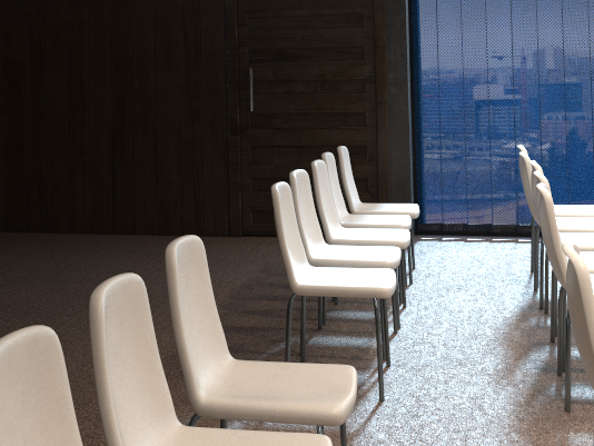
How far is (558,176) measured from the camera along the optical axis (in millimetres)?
8393

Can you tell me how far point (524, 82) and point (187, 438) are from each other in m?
6.31

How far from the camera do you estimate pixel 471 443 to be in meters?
3.96

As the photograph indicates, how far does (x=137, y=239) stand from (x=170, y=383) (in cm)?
408

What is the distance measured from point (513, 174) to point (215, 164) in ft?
8.35

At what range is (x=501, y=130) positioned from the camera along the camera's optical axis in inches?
331

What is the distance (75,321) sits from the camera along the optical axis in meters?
5.78

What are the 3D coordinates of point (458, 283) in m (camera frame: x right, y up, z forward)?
(1.07, -0.38, 6.79)

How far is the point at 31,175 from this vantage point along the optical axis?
8.96 m

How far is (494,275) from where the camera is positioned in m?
7.04

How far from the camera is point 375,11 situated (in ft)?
26.9

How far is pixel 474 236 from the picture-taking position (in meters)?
8.66

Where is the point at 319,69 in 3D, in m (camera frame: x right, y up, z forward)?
(0.20, 1.31, 8.39)

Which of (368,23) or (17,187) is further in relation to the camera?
(17,187)

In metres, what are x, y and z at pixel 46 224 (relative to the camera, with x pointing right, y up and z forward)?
(-2.31, -0.02, 9.00)

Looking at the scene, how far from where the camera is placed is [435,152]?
8.54m

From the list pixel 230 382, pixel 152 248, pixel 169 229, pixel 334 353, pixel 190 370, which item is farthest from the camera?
pixel 169 229

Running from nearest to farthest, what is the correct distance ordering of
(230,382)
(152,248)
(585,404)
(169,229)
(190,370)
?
1. (190,370)
2. (230,382)
3. (585,404)
4. (152,248)
5. (169,229)

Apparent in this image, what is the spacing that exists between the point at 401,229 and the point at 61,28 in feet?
14.1

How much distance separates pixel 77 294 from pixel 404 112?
3.27 m

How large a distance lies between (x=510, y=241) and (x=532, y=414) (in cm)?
421

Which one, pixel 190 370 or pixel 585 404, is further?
pixel 585 404

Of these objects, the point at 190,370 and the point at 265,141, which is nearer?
the point at 190,370
